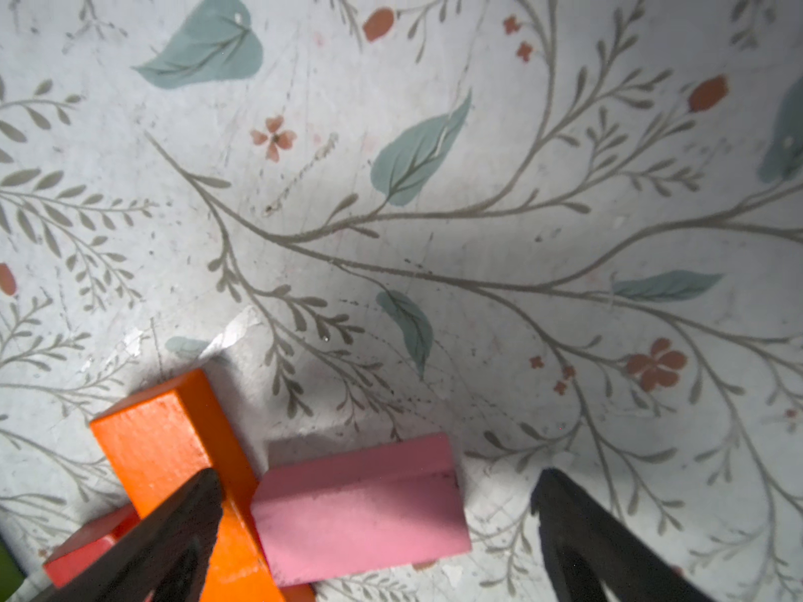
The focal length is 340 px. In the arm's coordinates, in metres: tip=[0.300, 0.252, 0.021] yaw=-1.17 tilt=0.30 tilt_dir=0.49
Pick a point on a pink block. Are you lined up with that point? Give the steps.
Pink block: pixel (359, 515)
Spot straight below the gripper: (385, 488)
Offset right in the image ≈ -0.008 m
Offset up in the image ≈ -0.008 m
Image right, in the arm's axes = (cos(yaw), sin(yaw)) = (cos(-1.17), sin(-1.17)) = (0.390, -0.921)
Image up, in the arm's axes = (-sin(yaw), cos(yaw)) = (0.921, 0.390)
Move = offset right × image right + offset up × image up = -0.008 × (0.390, -0.921) + (-0.008) × (0.921, 0.390) = (-0.010, 0.004) m
Goal = tip + move = (0.300, 0.252) + (-0.010, 0.004) = (0.290, 0.256) m
Length of the move = √((-0.010)² + 0.004²) = 0.011 m
Lined up (within 0.02 m)? 0.011 < 0.02, so yes
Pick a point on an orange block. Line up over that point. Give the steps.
Orange block: pixel (171, 433)
Spot straight below the gripper: (385, 488)
Offset right in the image ≈ -0.060 m
Offset up in the image ≈ 0.015 m
Image right, in the arm's axes = (cos(yaw), sin(yaw)) = (cos(-1.17), sin(-1.17)) = (0.390, -0.921)
Image up, in the arm's axes = (-sin(yaw), cos(yaw)) = (0.921, 0.390)
Move = offset right × image right + offset up × image up = -0.060 × (0.390, -0.921) + 0.015 × (0.921, 0.390) = (-0.010, 0.061) m
Goal = tip + move = (0.300, 0.252) + (-0.010, 0.061) = (0.290, 0.313) m
Length of the move = √((-0.010)² + 0.061²) = 0.062 m
Lined up to begin with (within 0.02 m)? 0.062 ≥ 0.02, so no
